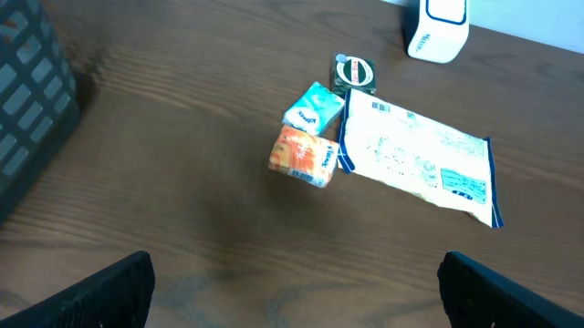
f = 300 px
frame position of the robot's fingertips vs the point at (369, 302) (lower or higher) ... higher
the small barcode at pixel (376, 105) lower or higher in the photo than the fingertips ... higher
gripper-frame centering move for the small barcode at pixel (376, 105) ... right by 0.106 m and down by 0.028 m
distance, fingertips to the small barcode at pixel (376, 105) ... 0.327 m
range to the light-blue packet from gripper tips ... 0.297 m
